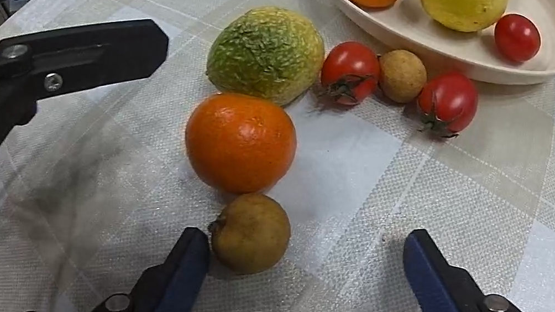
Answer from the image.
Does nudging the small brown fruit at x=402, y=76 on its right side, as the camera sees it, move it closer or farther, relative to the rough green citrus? Closer
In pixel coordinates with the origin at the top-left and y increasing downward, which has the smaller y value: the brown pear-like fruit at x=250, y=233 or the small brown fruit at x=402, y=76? The small brown fruit
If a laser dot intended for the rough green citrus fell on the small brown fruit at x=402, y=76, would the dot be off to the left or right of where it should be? Right
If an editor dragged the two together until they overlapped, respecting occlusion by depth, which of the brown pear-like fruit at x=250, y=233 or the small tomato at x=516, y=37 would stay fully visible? The brown pear-like fruit
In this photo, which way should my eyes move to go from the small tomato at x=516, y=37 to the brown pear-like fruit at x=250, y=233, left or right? Left
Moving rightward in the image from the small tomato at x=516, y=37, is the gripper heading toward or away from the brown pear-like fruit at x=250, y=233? Away from
